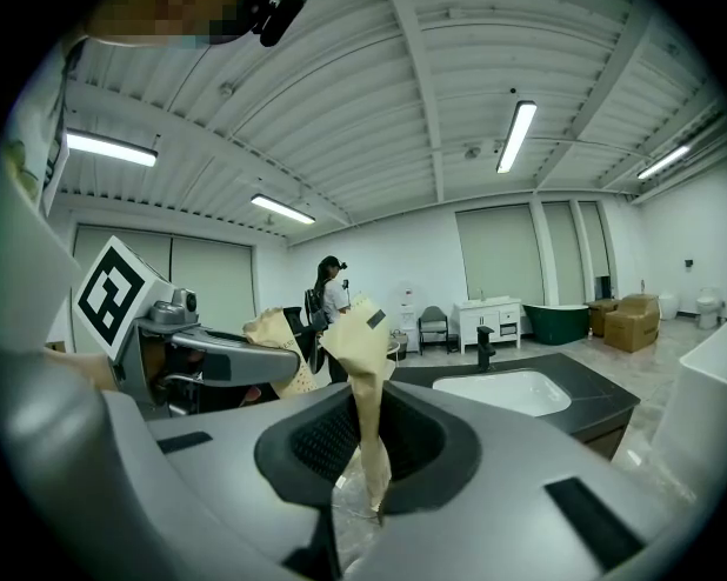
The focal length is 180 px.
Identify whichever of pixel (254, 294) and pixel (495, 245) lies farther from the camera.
pixel (254, 294)

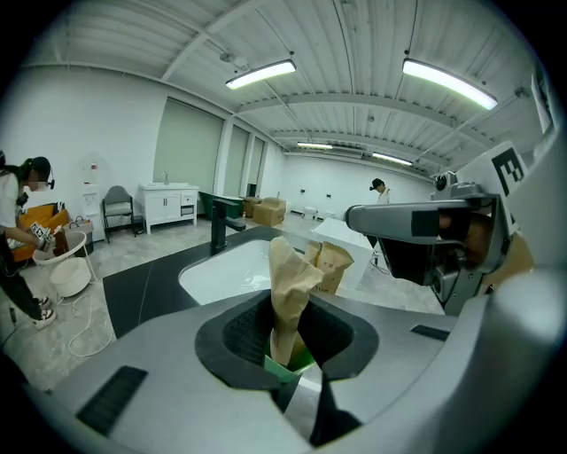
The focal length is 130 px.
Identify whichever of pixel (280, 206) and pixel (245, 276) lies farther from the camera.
pixel (280, 206)

